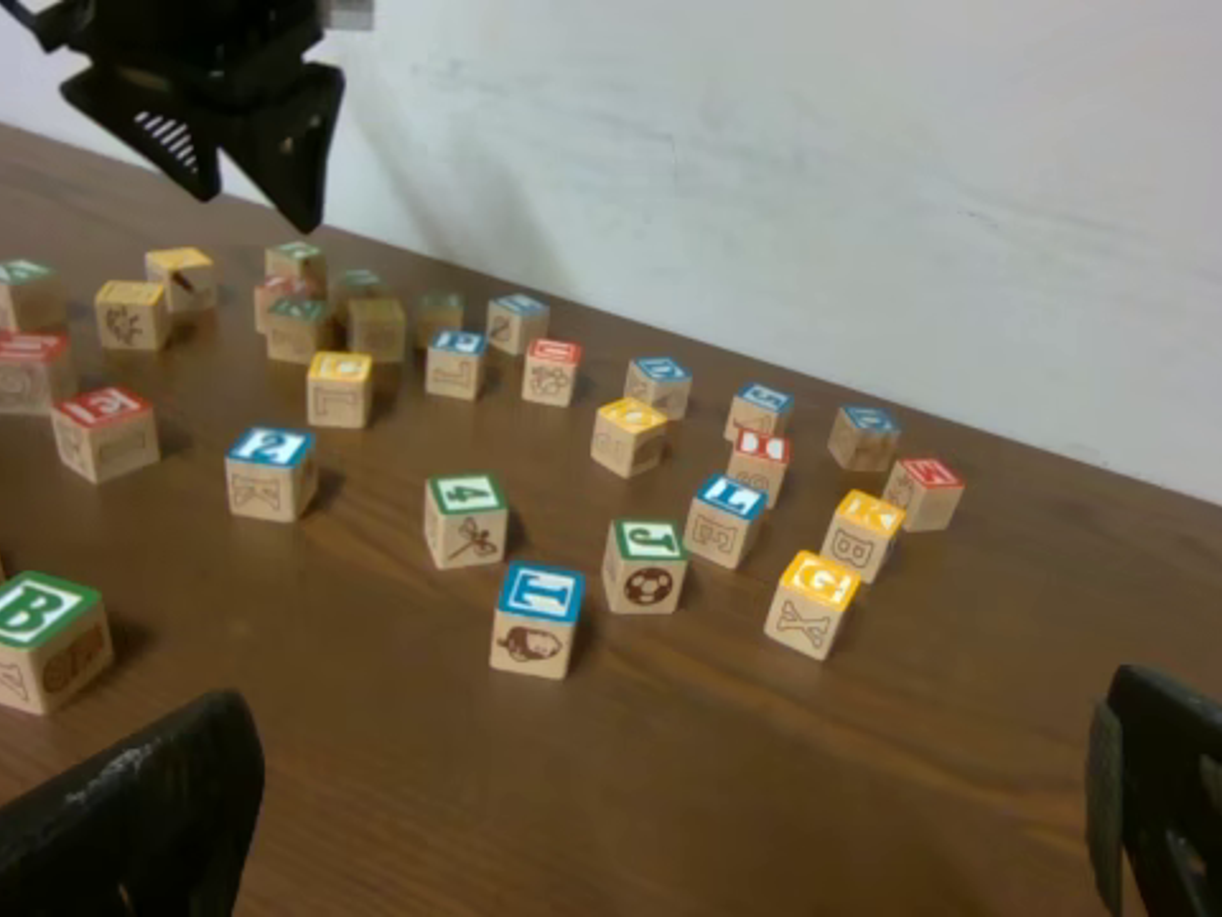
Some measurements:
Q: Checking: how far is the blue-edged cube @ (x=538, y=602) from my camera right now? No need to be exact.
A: 31 cm.
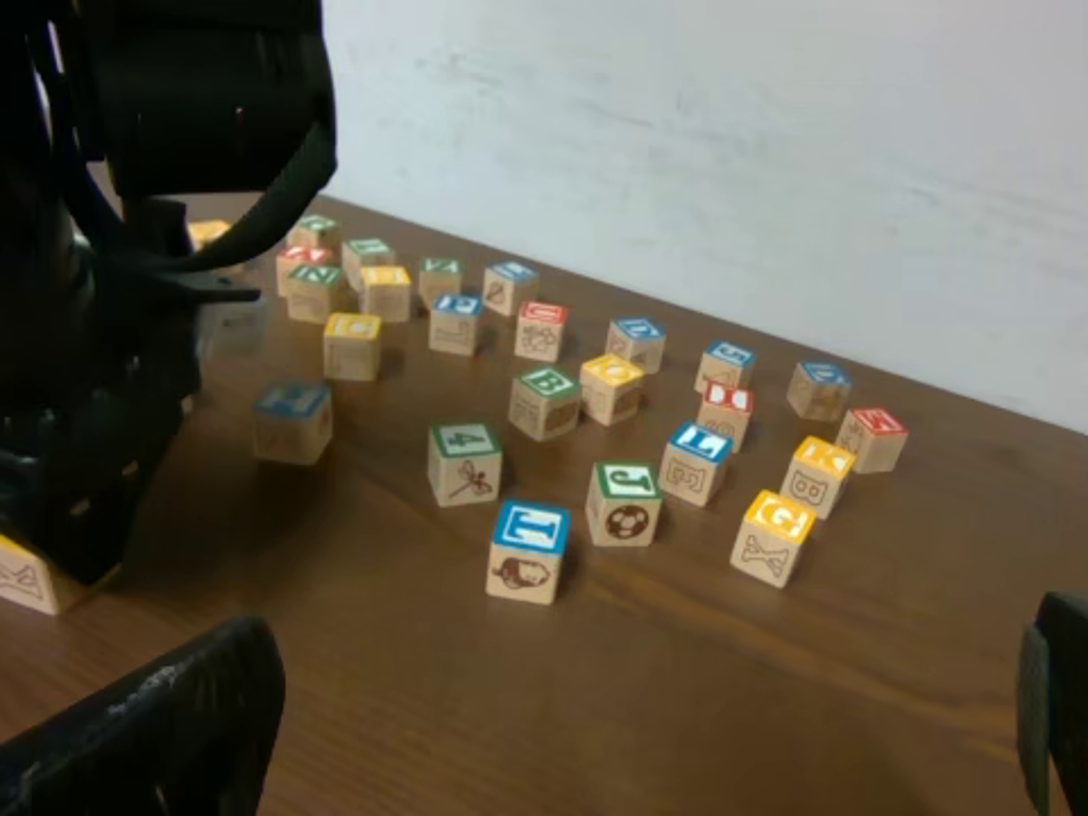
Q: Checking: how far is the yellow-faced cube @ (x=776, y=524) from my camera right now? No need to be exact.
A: 36 cm.
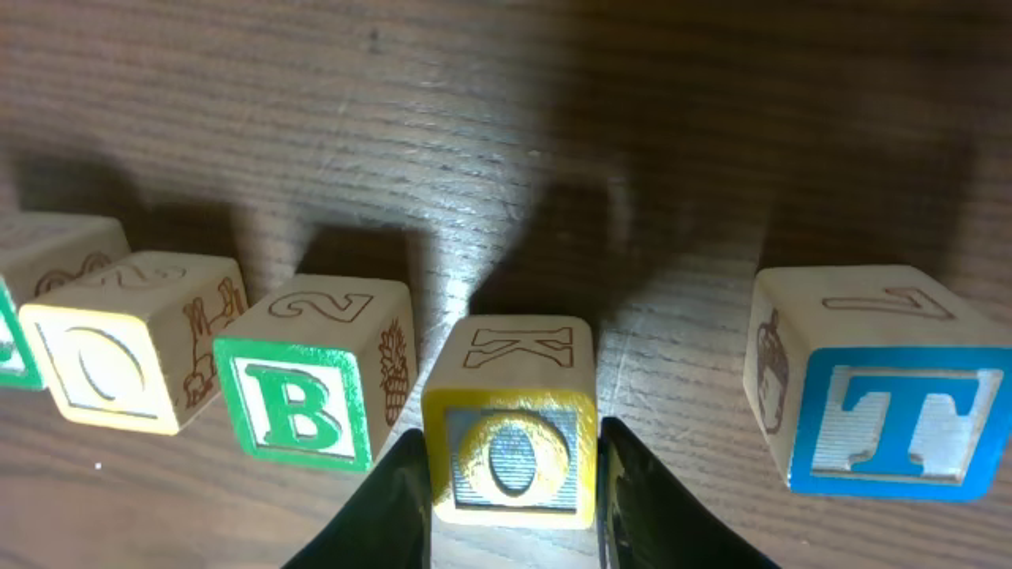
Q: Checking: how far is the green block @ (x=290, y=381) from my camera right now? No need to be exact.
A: 10 cm.
